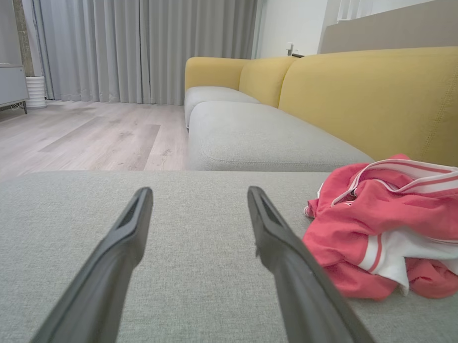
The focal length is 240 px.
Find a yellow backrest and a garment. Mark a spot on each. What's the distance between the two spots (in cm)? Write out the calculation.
Yellow backrest: pixel (420, 101), depth: about 66.5 cm
Garment: pixel (400, 233), depth: about 22.8 cm
Difference across the image: about 51.1 cm
Depth difference = 66.5 - 22.8 = 43.7 cm
Distance = sqrt(difference across the image^2 + depth difference^2) = sqrt(51.1^2 + 43.7^2) = 67.2 cm
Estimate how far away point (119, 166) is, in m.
1.425
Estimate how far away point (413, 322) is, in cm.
21.1
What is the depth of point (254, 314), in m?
0.208
